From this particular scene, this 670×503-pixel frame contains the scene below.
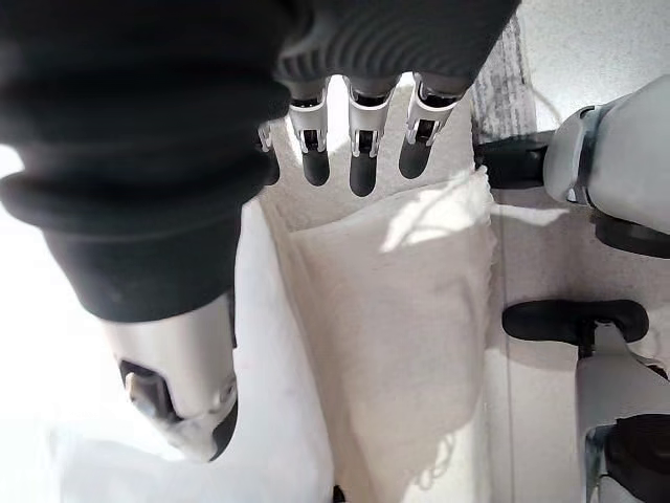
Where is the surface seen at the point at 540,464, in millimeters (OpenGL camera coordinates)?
(427, -380, -637)

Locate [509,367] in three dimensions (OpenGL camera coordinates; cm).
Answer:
(35.4, -18.6, -61.8)

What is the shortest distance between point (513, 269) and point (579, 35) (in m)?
0.396

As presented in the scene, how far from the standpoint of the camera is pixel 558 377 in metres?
0.616

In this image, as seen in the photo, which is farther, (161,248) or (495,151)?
(495,151)

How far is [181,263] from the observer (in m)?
0.072

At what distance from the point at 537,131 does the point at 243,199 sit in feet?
2.121

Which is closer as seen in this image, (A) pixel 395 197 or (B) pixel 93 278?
(B) pixel 93 278

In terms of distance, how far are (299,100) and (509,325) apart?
0.599 metres

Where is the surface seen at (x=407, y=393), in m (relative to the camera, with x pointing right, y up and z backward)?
(0.114, -0.162, -0.426)

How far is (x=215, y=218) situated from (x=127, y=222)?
0.67 inches

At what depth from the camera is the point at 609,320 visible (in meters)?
0.544

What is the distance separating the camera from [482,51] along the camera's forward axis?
0.314 feet

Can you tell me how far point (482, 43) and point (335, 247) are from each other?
0.325 meters

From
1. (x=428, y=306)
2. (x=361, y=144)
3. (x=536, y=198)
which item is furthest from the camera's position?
(x=536, y=198)

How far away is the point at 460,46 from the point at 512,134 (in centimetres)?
57.3

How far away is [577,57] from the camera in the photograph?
0.540m

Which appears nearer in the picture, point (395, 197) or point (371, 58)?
point (371, 58)

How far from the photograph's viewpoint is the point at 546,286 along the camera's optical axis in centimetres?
60.5

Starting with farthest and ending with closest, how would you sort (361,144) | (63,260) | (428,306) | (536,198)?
(536,198) > (428,306) > (361,144) > (63,260)

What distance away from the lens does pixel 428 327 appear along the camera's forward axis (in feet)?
1.387

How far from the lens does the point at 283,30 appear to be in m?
0.062

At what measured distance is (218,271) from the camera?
0.088m
